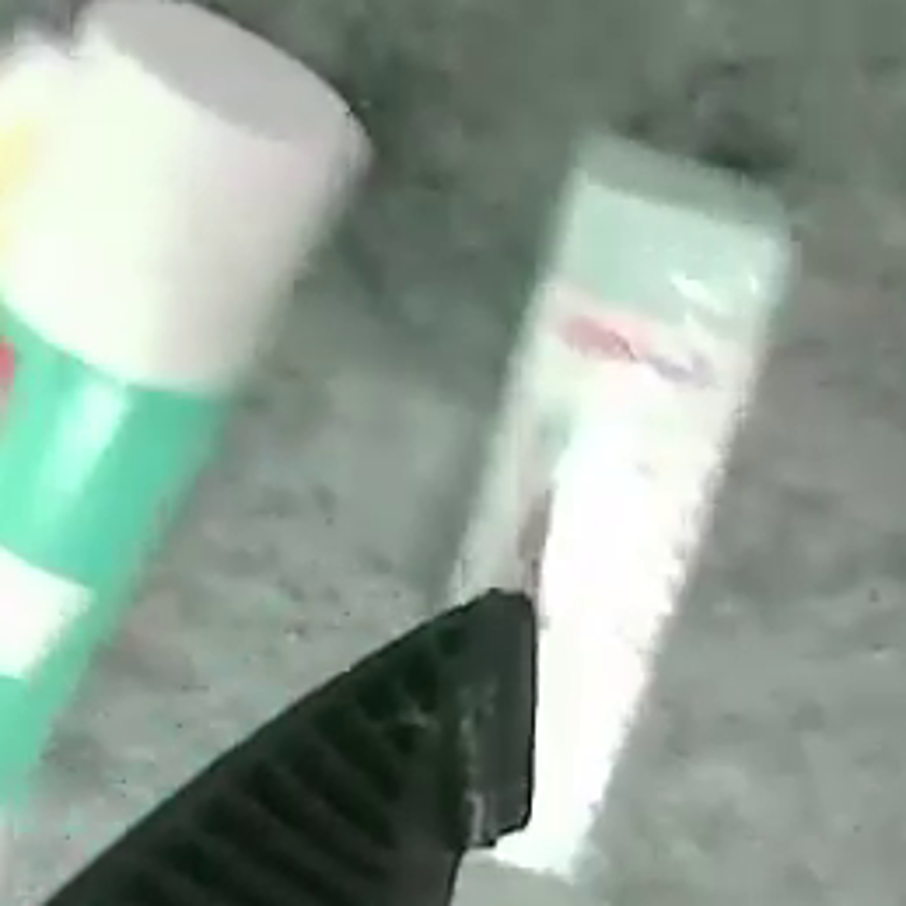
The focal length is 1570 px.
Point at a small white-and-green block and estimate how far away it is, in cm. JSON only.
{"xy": [620, 470], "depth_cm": 13.2}
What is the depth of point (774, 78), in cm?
12.4
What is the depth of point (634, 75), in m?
0.125
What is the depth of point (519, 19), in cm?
12.4
